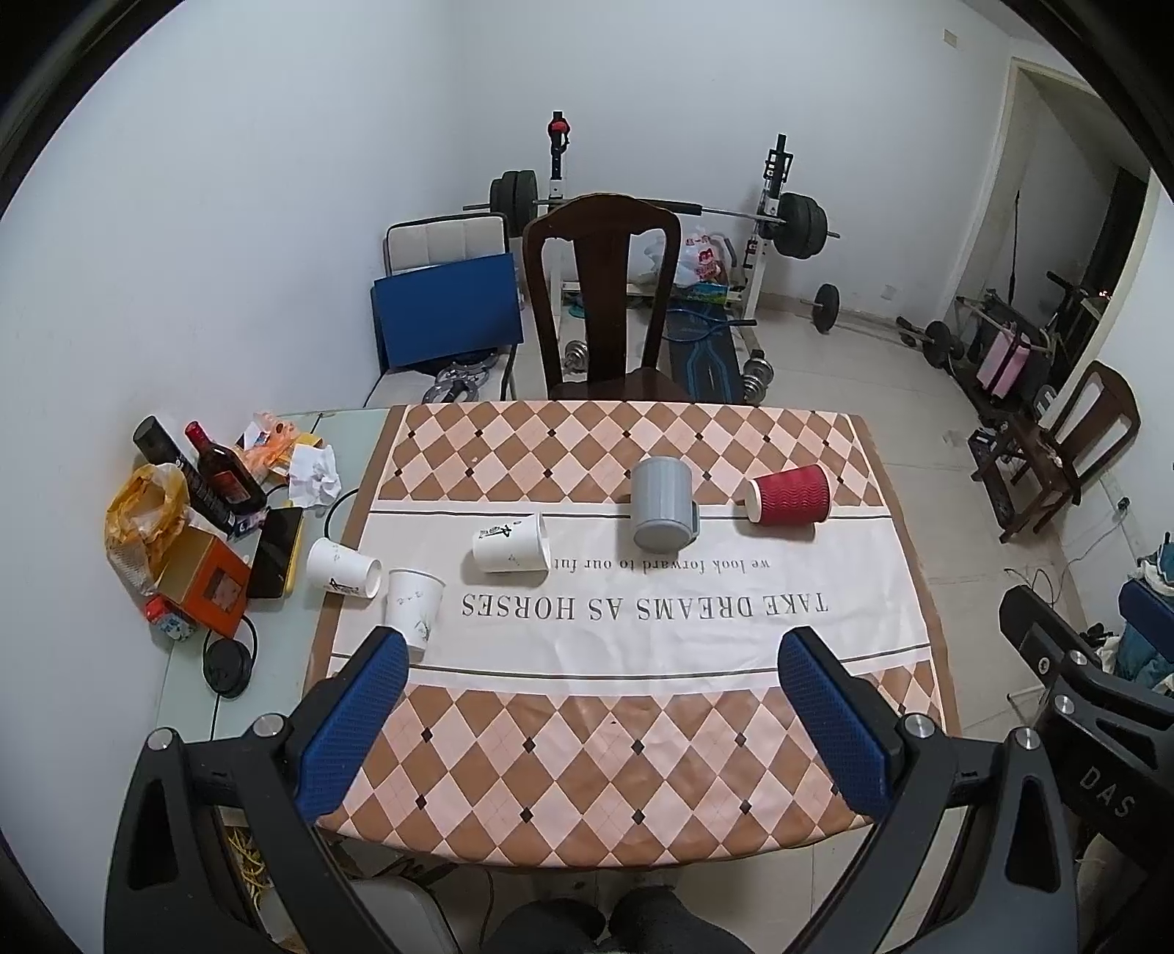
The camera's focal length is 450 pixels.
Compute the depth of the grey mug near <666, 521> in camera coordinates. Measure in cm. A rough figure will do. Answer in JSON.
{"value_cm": 52}
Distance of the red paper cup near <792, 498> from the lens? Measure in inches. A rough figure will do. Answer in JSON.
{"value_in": 22}
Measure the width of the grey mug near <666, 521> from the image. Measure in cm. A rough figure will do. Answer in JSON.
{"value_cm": 8}
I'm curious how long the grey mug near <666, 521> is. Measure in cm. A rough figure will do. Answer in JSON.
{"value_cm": 12}
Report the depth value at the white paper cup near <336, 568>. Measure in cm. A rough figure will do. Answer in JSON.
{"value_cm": 48}
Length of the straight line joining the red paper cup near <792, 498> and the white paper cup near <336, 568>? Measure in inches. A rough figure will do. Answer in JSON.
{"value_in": 23}
